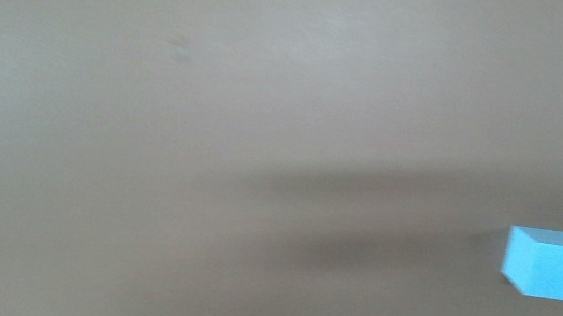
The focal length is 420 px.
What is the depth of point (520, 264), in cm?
45.7
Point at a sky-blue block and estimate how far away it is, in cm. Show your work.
Pixel: (548, 264)
Edge pixels: (542, 297), (553, 231)
Size in the image = √((553 − 542)² + (297 − 231)²) = 67 px
Actual size ≈ 7.4 cm
Distance from the camera = focal length × actual size / size in the image = 420 × 7.4 / 67 = 46.4 cm
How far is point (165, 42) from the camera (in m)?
0.467
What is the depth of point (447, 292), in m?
0.504
